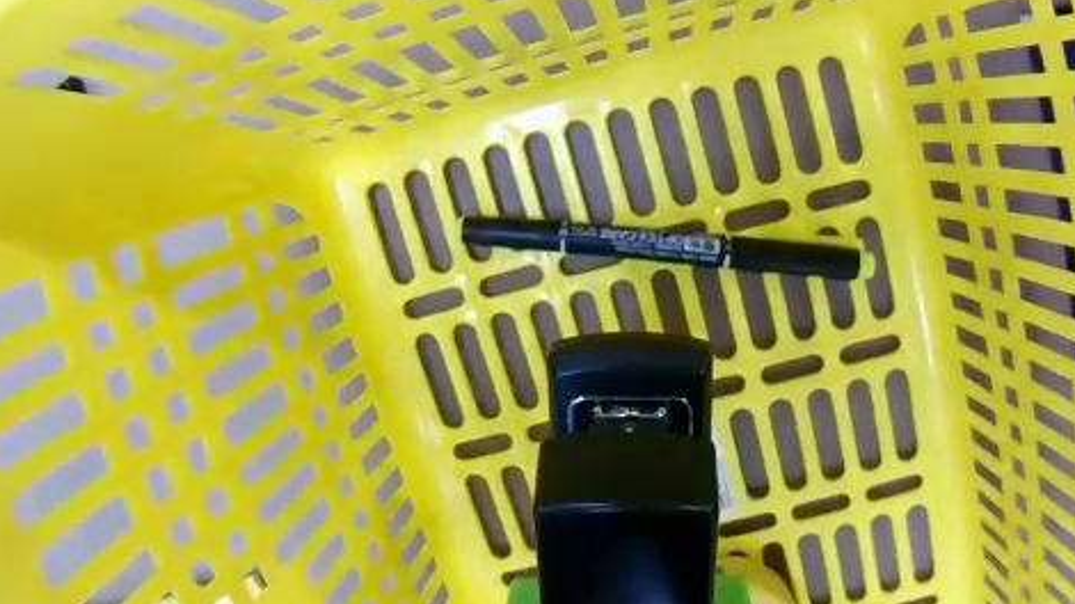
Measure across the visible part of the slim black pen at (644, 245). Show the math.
Physical span ≈ 12.7 cm
Endpoints: (462, 229), (858, 264)
Span in the image = √((858 - 462)² + (264 - 229)²) = 398 px
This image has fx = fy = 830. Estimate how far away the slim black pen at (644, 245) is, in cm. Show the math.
Depth = focal length × physical span / span in the image = 830 × 12.7 / 398 = 26.5 cm
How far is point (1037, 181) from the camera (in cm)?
18.0
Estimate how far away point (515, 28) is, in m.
0.176
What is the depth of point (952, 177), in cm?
22.6
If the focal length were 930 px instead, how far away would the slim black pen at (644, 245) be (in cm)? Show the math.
Depth = focal length × physical span / span in the image = 930 × 12.7 / 398 = 29.7 cm
